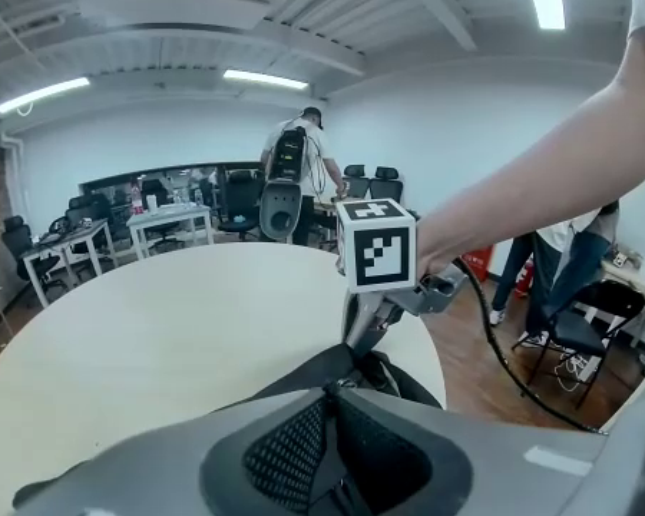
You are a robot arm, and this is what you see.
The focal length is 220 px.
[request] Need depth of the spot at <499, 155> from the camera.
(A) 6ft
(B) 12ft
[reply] (A)
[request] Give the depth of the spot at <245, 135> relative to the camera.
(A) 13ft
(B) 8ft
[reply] (A)
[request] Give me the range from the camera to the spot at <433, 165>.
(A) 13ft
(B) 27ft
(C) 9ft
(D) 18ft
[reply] (C)
